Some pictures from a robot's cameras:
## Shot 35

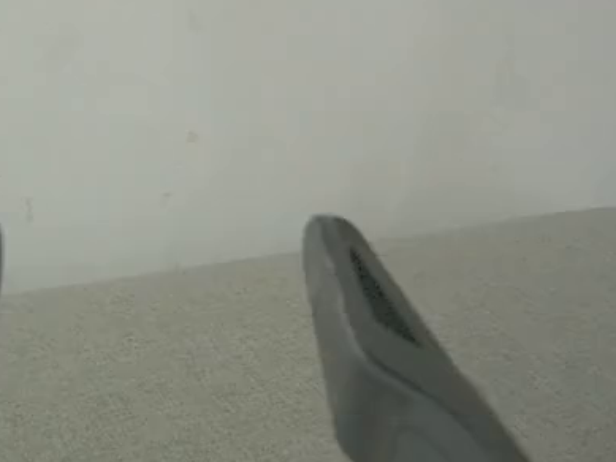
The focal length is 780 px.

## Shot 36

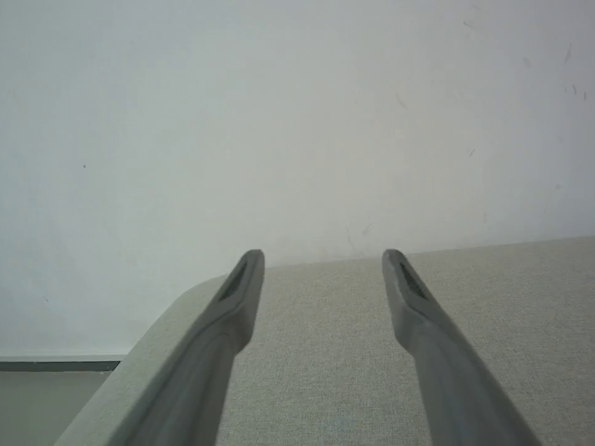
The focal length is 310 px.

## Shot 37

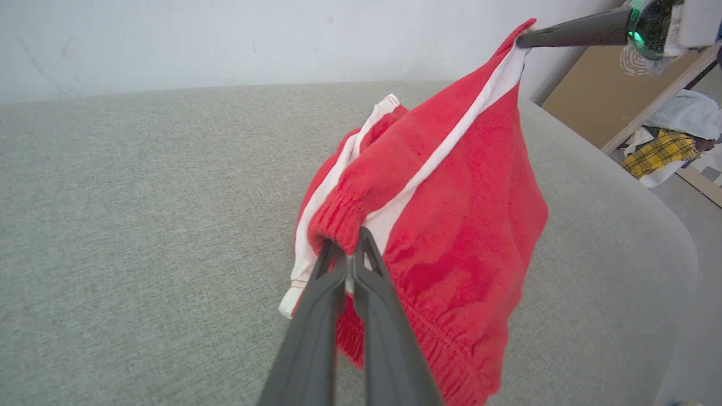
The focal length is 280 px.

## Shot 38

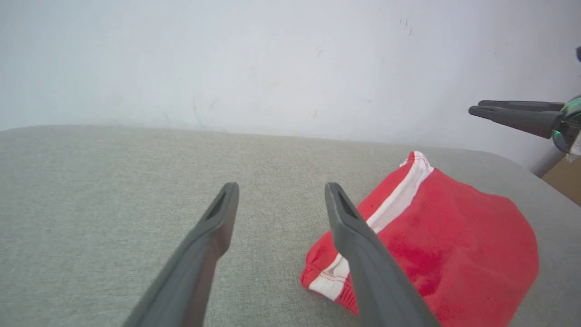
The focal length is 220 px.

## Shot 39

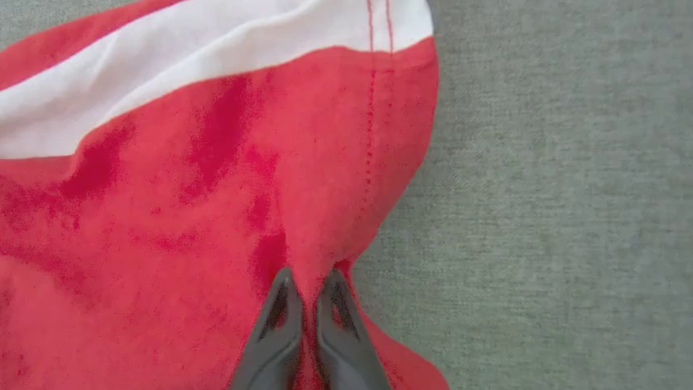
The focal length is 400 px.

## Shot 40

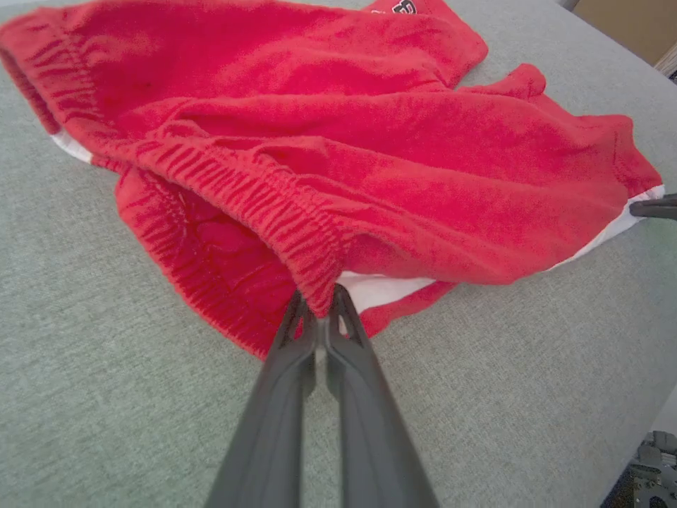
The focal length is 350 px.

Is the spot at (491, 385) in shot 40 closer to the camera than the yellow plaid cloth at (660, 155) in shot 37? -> yep
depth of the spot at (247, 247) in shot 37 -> ~181 millimeters
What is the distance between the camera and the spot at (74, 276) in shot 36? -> ~781 millimeters
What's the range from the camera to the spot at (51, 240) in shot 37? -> ~154 millimeters
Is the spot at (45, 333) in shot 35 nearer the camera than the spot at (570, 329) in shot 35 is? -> yep
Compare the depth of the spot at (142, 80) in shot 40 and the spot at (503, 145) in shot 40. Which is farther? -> the spot at (503, 145) in shot 40
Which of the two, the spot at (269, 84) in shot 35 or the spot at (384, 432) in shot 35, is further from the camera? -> the spot at (269, 84) in shot 35
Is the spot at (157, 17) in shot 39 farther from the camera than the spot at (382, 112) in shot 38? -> nope
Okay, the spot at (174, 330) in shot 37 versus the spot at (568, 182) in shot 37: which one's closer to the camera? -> the spot at (174, 330) in shot 37
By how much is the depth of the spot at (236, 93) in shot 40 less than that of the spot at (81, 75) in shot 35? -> 307 millimeters
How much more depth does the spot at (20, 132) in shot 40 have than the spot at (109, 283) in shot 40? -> ~27 millimeters
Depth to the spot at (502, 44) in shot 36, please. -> ~414 millimeters
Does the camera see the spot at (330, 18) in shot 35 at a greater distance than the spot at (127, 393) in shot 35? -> yep
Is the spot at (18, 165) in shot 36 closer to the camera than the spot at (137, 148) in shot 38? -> nope
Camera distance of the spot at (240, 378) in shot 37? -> ~137 millimeters
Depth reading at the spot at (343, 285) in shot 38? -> ~165 millimeters
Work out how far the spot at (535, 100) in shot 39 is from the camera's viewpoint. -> ~122 millimeters
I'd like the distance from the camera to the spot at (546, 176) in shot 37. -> ~363 millimeters
